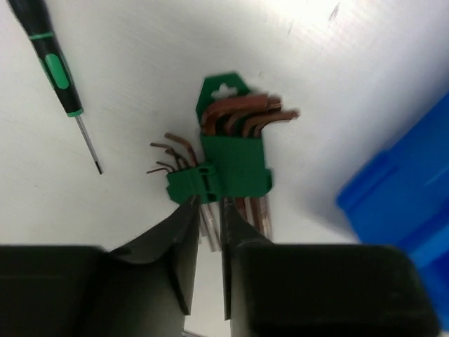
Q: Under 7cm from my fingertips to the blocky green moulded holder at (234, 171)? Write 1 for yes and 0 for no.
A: 1
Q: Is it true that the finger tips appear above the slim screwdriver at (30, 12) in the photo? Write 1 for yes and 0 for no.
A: 0
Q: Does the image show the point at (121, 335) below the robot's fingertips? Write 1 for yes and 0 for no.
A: 1
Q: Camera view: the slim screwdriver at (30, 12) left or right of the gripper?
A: left
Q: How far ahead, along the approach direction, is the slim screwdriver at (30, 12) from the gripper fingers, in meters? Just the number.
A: 0.081
